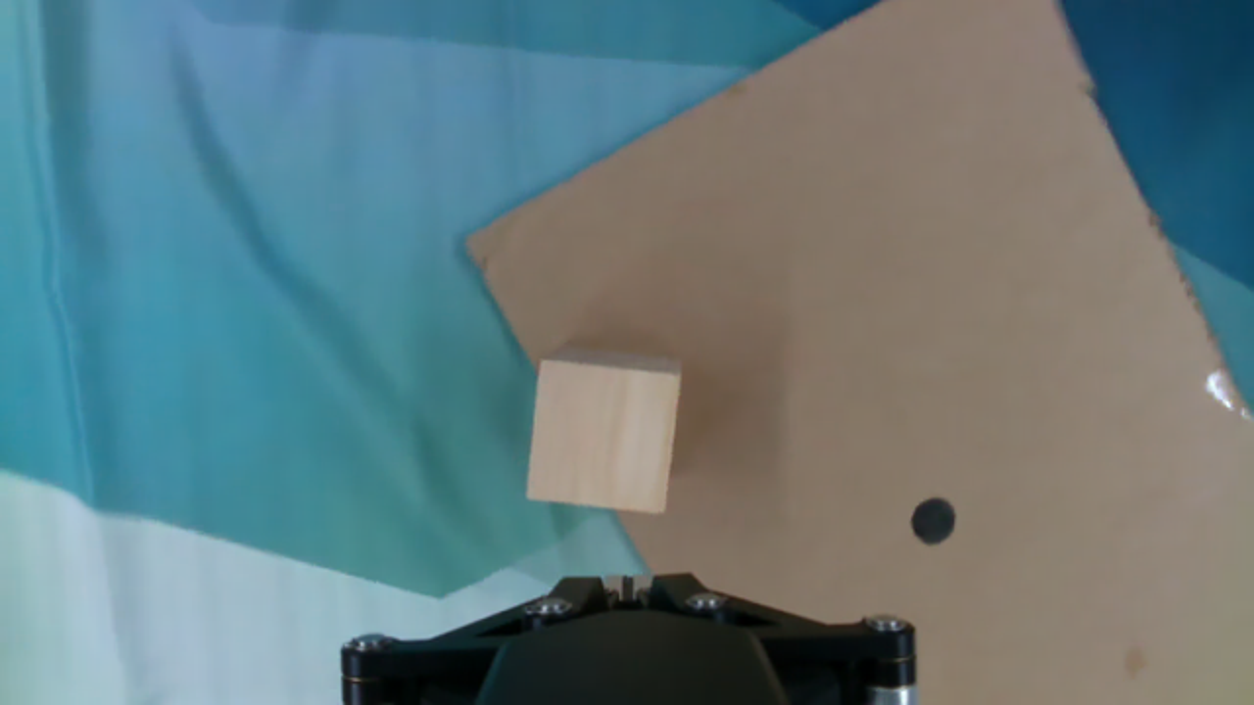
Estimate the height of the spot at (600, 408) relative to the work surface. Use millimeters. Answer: roughly 63 mm
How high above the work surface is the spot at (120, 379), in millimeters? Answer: roughly 0 mm
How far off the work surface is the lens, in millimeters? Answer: roughly 422 mm
